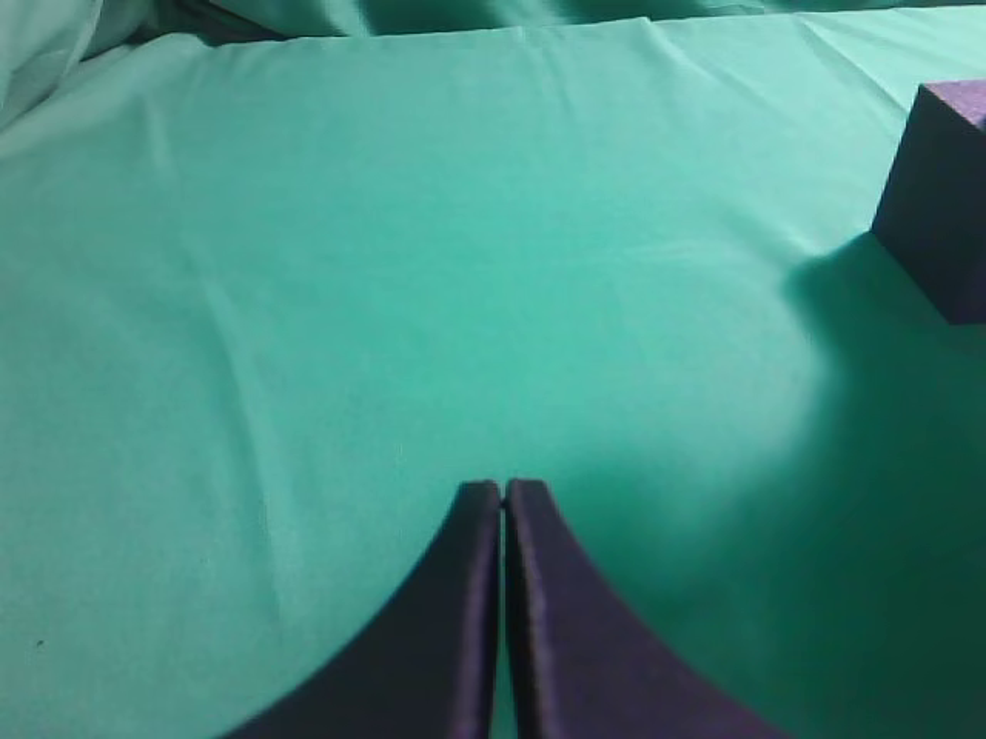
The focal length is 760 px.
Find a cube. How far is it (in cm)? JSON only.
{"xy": [940, 202], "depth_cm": 31.8}
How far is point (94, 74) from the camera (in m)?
0.524
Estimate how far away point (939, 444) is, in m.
0.278
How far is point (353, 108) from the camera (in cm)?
51.0
